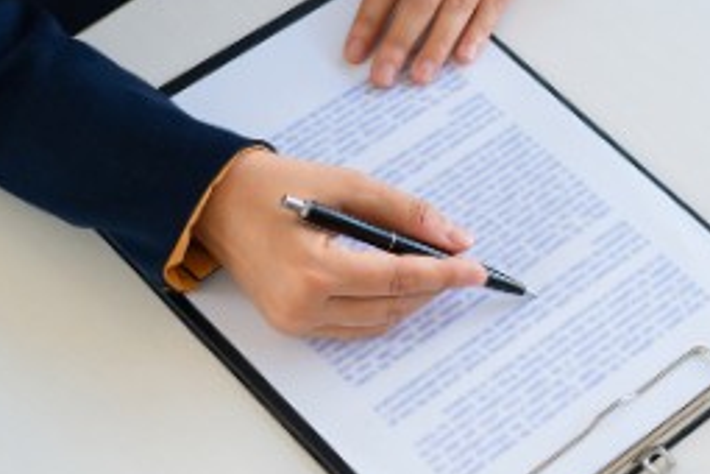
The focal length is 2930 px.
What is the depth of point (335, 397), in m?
1.442
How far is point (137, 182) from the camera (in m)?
1.464
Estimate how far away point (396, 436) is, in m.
1.429
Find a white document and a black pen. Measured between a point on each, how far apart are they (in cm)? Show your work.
White document: pixel (488, 347), depth ~ 146.3 cm
Black pen: pixel (382, 238), depth ~ 145.2 cm
Offset across the image ~ 7.5 cm
Depth offset = 146.3 - 145.2 = 1.1 cm
Straight-line distance = sqrt(offset across the image**2 + depth offset**2) = sqrt(7.5**2 + 1.1**2) = 7.6 cm
